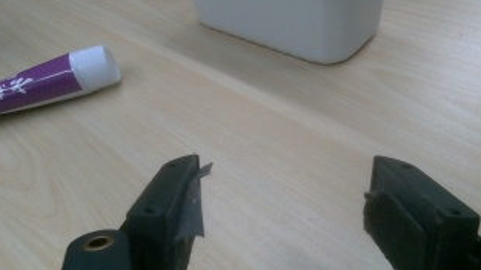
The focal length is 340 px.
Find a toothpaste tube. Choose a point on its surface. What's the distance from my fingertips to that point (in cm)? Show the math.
Where the fingertips would meet: pixel (280, 175), depth ≈ 11.2 cm
Toothpaste tube: pixel (72, 75), depth ≈ 22.1 cm
Forward = object depth - fingertip depth = 22.1 - 11.2 = 10.9 cm
Right of the fingertips ≈ -13.0 cm
Down from the fingertips ≈ -6.0 cm
Total distance = sqrt(forward^2 + right^2 + down^2) = sqrt(10.9^2 + (-13.0)^2 + (-6.0)^2) = 18.0 cm
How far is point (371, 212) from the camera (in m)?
0.097
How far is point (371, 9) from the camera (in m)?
0.214
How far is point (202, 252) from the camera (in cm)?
15.4
